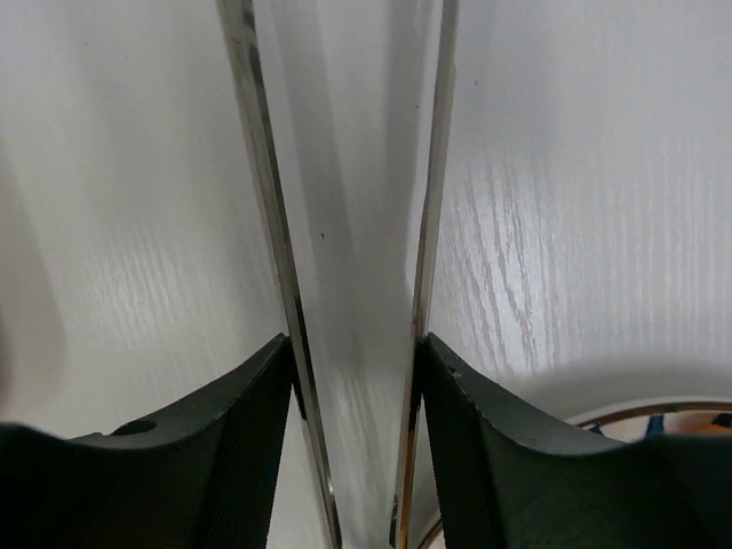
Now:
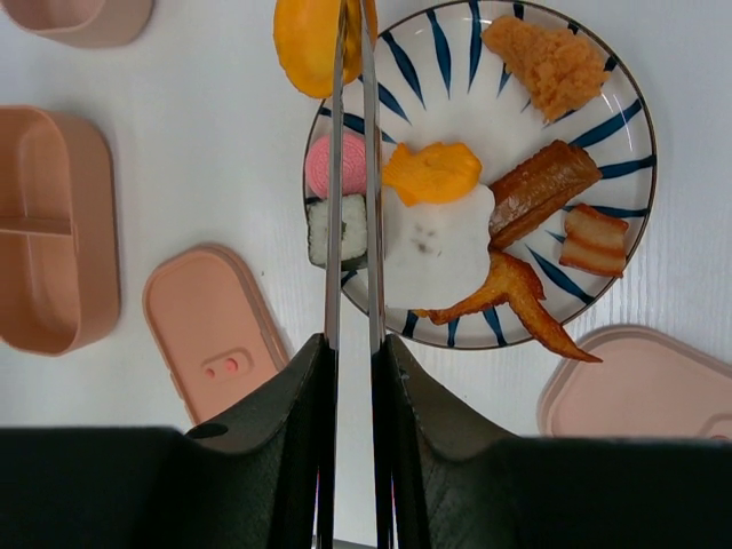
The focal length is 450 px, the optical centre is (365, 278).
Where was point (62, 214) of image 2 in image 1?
out of view
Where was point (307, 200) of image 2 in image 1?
out of view
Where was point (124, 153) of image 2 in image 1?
out of view
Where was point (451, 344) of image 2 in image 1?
out of view
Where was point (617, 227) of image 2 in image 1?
out of view
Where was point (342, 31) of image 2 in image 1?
out of view
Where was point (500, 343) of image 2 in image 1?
out of view
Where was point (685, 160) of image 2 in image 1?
out of view
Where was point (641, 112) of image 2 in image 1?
out of view
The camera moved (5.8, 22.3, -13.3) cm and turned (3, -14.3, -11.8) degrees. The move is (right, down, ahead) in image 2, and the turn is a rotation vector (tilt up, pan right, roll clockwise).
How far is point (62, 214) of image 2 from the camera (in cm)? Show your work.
Same point in image 1: out of view, so can't triangulate
Estimated depth ≈ 37.1 cm
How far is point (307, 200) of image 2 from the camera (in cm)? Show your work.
Same point in image 1: out of view, so can't triangulate
Estimated depth ≈ 29.2 cm
